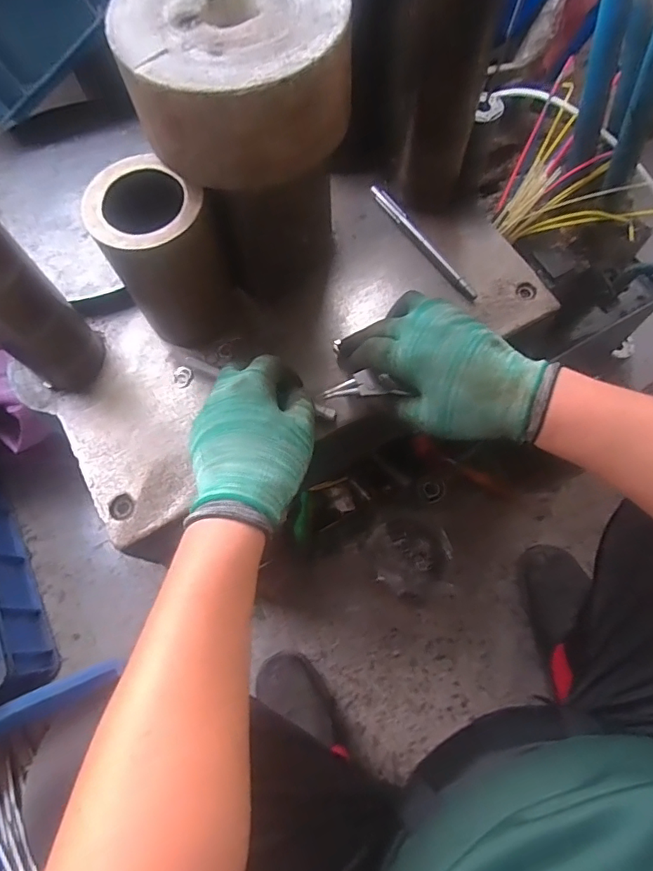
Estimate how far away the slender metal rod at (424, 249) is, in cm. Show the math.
Edge pixels: (371, 186), (474, 302)
True size ~ 15.5 cm
Size in pixels = sqrt((474 - 371)**2 + (302 - 186)**2) = 155 px
Focal length ~ 500 px
Distance from the camera = focal length * true size / size in pixels = 500 * 15.5 / 155 = 50.0 cm
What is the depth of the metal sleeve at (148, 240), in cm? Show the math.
Edge pixels: (114, 163), (225, 334)
True size ~ 17.0 cm
Size in pixels = sqrt((225 - 114)**2 + (334 - 163)**2) = 204 px
Distance from the camera = focal length * true size / size in pixels = 500 * 17.0 / 204 = 41.7 cm
